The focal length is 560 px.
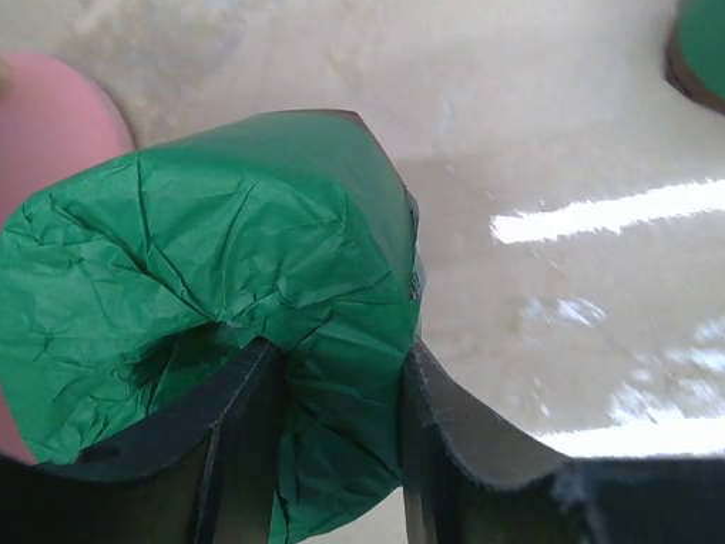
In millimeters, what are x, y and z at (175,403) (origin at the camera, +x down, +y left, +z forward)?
(22, 32, 95)

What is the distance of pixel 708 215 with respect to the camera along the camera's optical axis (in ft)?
0.95

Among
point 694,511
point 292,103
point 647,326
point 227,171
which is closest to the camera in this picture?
point 694,511

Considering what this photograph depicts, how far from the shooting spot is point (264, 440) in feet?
0.35

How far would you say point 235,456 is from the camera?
84 mm

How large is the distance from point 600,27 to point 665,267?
0.14m

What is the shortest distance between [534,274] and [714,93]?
0.418 ft

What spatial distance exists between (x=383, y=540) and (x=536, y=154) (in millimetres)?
243

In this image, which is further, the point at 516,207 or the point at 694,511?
the point at 516,207

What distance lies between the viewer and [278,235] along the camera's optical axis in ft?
0.39

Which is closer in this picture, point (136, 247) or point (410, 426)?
point (410, 426)

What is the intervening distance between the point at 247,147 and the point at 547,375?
0.24m

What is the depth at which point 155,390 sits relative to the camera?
140 millimetres

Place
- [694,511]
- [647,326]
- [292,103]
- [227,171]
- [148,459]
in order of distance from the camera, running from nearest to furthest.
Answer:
[694,511] → [148,459] → [227,171] → [647,326] → [292,103]

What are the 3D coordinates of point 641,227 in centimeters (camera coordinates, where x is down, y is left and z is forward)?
(-2.4, -15.2, 29.8)

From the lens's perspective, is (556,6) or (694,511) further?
(556,6)

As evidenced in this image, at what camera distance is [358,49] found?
33.4 cm

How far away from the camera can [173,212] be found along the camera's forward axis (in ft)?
0.39

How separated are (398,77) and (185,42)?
146 millimetres

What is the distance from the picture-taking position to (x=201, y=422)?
3.40 inches

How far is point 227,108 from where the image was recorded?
0.35m

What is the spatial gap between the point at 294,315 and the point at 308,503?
51mm

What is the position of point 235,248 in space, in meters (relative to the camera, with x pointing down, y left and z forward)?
(-0.005, 0.027, 0.120)
